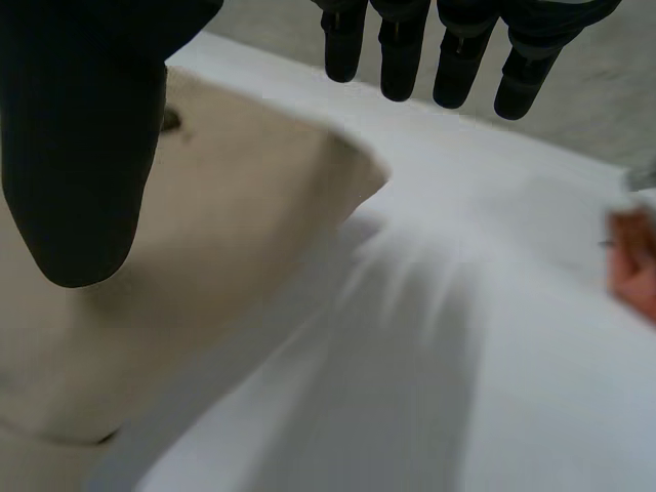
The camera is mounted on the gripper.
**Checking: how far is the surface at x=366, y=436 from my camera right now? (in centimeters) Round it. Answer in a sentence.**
In camera coordinates, the surface at x=366, y=436 has a depth of 16 cm.

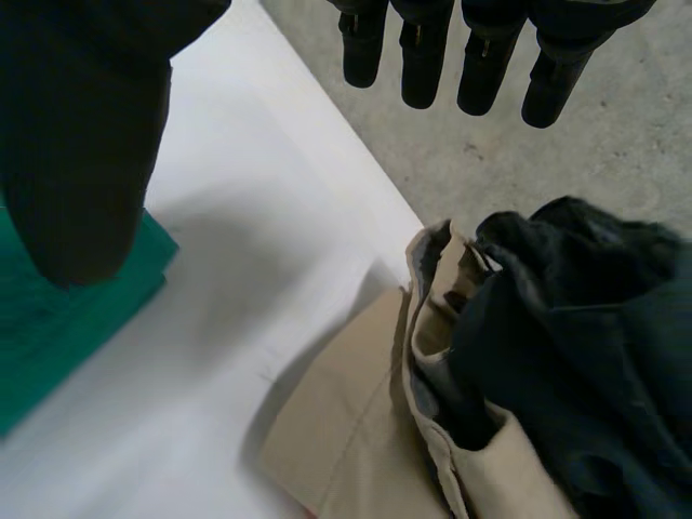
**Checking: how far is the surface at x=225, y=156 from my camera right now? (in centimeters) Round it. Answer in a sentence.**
In camera coordinates, the surface at x=225, y=156 has a depth of 31 cm.

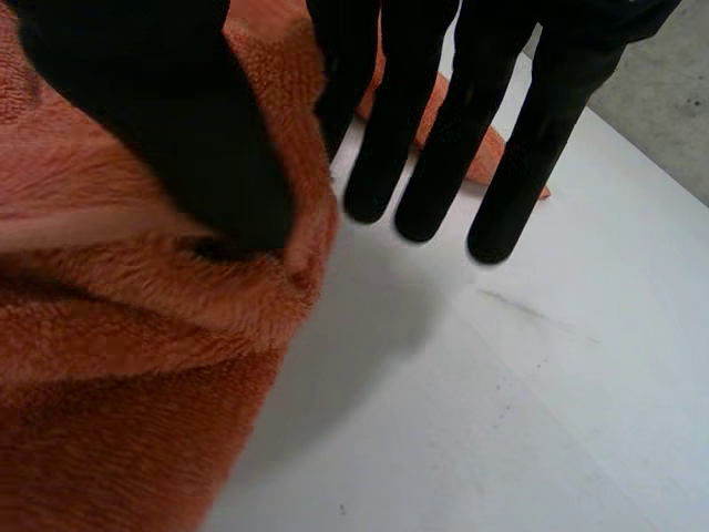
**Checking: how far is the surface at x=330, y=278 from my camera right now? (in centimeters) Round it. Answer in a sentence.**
In camera coordinates, the surface at x=330, y=278 has a depth of 18 cm.

